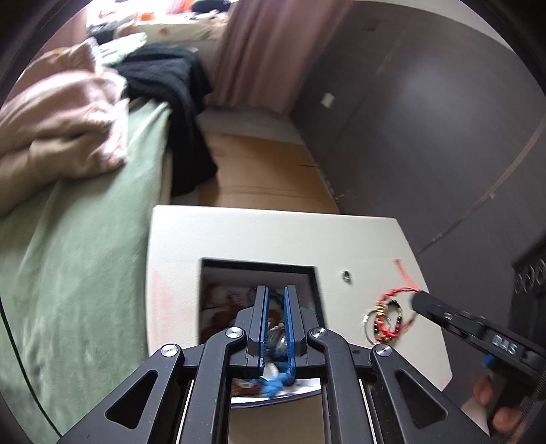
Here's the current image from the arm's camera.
Depth to the open black jewelry box at <314, 283>, please. I need it in cm. 18.2 cm from the camera.
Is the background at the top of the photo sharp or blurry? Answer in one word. Blurry
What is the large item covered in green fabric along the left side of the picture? It looks like a bed with a green cover.
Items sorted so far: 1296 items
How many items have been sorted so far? So far, 1296 items have been sorted.
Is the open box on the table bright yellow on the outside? No, it's black.
